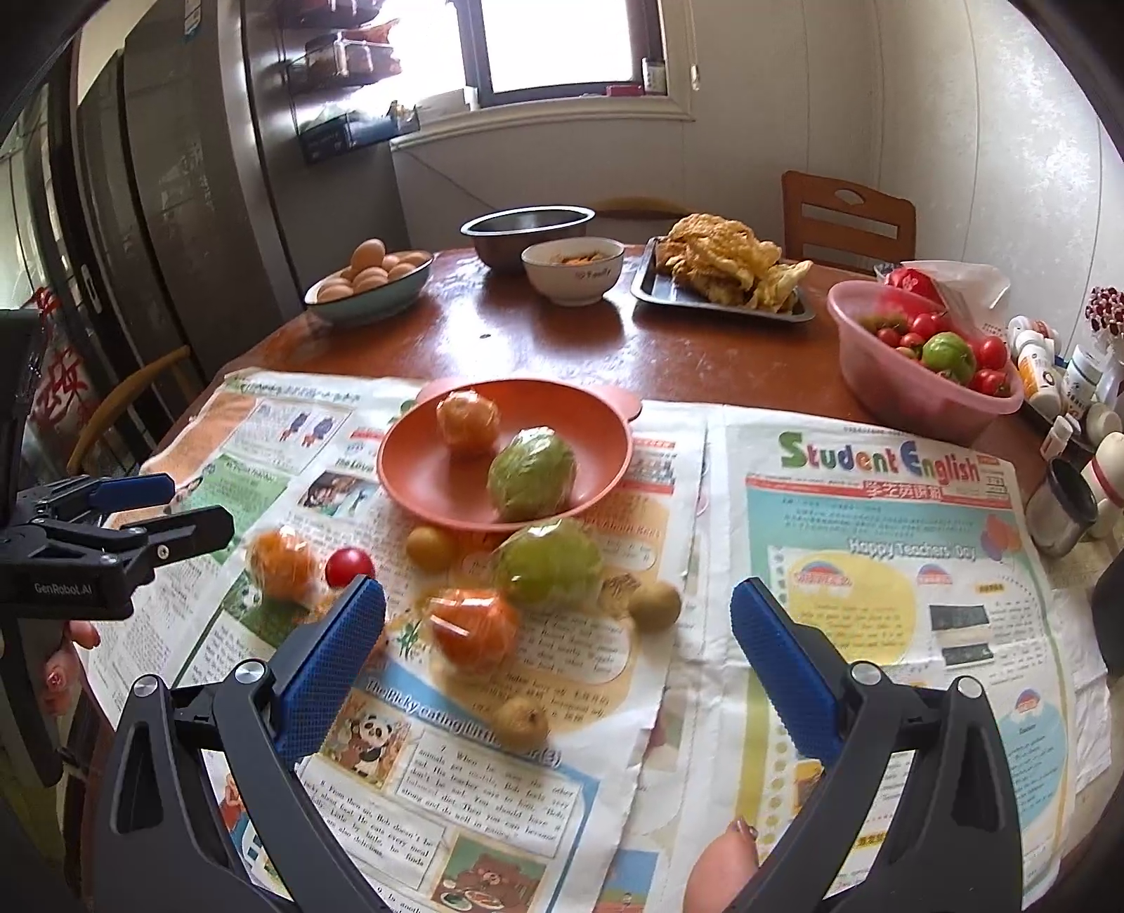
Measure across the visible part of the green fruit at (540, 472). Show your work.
Actual size ≈ 4.7 cm
Endpoints: (488, 480), (575, 467)
Size in pixels = sqrt((575 - 488)^2 + (480 - 467)^2) = 88 px
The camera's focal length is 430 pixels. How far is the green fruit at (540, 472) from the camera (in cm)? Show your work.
Depth = focal length * actual size / size in pixels = 430 * 4.7 / 88 = 23.0 cm
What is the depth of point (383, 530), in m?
0.246
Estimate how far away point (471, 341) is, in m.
0.421
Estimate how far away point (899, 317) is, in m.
0.318
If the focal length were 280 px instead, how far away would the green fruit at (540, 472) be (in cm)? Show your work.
Depth = focal length * actual size / size in pixels = 280 * 4.7 / 88 = 15.0 cm
